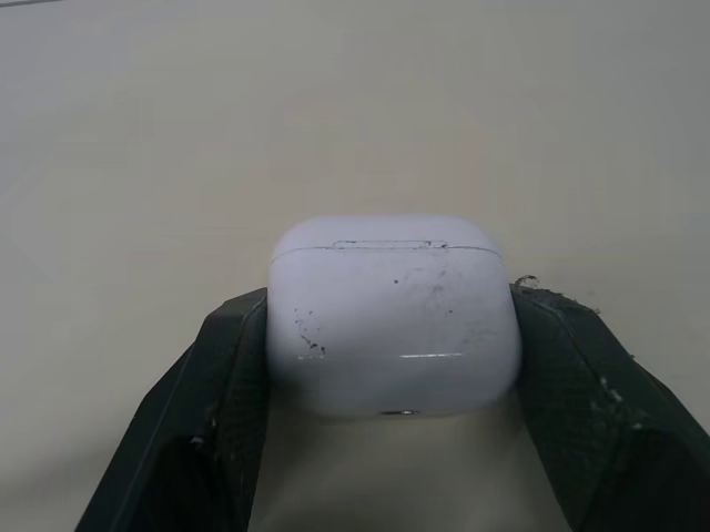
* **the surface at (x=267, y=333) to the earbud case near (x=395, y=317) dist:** 1 inch
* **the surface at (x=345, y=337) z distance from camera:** 3 inches
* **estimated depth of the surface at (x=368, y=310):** 3 inches
